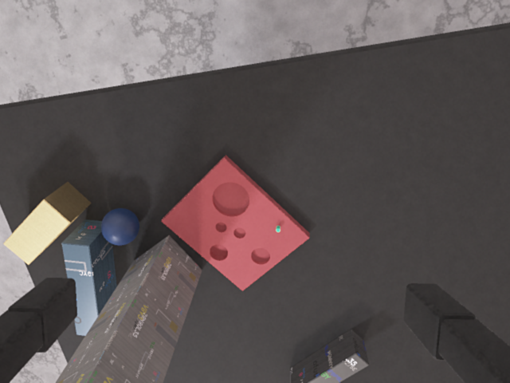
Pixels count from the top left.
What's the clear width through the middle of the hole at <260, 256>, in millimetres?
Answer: 21
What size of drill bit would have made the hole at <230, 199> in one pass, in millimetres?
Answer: 39
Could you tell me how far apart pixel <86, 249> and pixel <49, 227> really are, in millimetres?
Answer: 45
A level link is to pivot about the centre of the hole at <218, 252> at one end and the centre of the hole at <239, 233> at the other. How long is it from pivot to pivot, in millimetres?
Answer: 35
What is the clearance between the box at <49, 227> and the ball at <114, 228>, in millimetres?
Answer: 23
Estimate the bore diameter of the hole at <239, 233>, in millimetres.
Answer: 13
